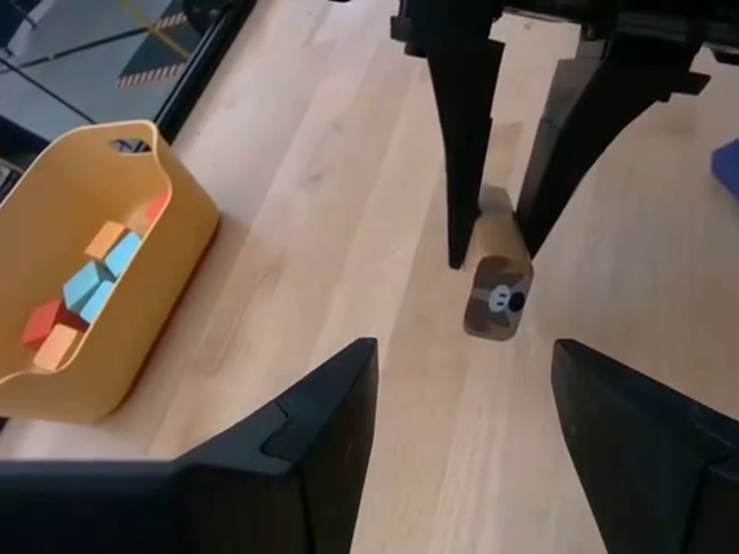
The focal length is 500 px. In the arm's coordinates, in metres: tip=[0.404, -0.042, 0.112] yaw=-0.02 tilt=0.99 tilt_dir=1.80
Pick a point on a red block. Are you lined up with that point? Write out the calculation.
Red block: pixel (50, 314)
Spot straight below the gripper: (548, 484)
Offset right in the picture ≈ -0.329 m
Offset up in the picture ≈ 0.132 m
Picture right, in the arm's axes = (cos(yaw), sin(yaw)) = (cos(-0.02), sin(-0.02)) = (1.000, -0.020)
Picture up, in the arm's axes = (-sin(yaw), cos(yaw)) = (0.020, 1.000)
Move = offset right * picture right + offset up * picture up = -0.329 * (1.000, -0.020) + 0.132 * (0.020, 1.000) = (-0.326, 0.139) m
Goal = tip + move = (0.404, -0.042) + (-0.326, 0.139) = (0.078, 0.097) m
Length of the move = sqrt((-0.326)^2 + 0.139^2) = 0.354 m
Lined up (within 0.02 m)? 0.354 >= 0.02, so no
